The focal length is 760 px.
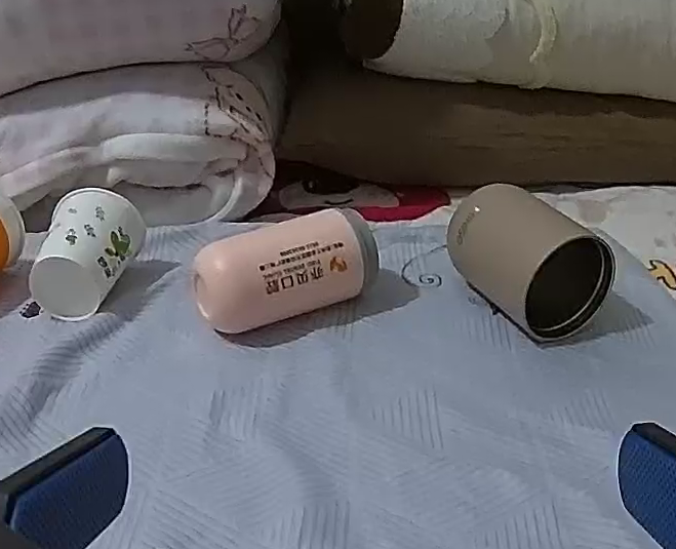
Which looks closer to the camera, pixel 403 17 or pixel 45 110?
pixel 45 110

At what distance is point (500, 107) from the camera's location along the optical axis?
2.351 feet

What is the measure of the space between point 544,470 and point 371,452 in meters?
0.094

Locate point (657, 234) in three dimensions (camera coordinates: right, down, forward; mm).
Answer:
(287, -36, 648)

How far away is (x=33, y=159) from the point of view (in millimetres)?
588

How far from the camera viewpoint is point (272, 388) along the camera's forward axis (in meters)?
0.451

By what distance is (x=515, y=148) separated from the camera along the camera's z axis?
71.6 cm

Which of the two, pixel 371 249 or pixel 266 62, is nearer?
pixel 371 249

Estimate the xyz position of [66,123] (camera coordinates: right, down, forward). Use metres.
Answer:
(-0.223, -0.122, 0.591)

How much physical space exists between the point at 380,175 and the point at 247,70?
16.2cm

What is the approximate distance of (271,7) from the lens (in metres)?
0.625

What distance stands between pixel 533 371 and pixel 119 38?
0.406m

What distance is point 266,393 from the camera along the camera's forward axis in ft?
1.464

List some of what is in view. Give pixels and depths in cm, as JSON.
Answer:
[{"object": "pink cup", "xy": [282, 269], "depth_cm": 48.5}, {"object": "taupe cup", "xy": [527, 260], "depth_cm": 47.6}, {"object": "pale blue cloth", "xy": [360, 398], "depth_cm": 44.5}]

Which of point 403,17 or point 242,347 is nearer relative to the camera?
point 242,347

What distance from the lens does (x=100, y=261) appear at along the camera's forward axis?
499 mm

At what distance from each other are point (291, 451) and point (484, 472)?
0.104m

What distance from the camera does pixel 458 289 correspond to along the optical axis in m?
0.548
